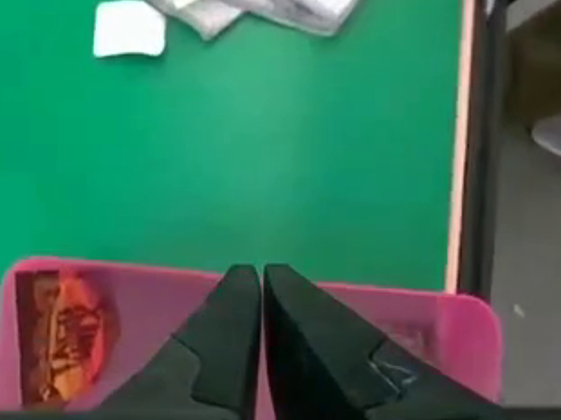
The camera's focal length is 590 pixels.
[INFO] the surface at (219, 352) depth (from camera): 7 centimeters
[INFO] measured depth of the surface at (4, 262): 36 centimeters
[INFO] depth of the surface at (428, 186): 38 centimeters
[INFO] camera distance difference the surface at (4, 235) vs the surface at (229, 339): 28 centimeters
[INFO] distance from the surface at (181, 190) to the surface at (4, 235): 12 centimeters
[INFO] range the surface at (219, 352) to the surface at (4, 262): 33 centimeters
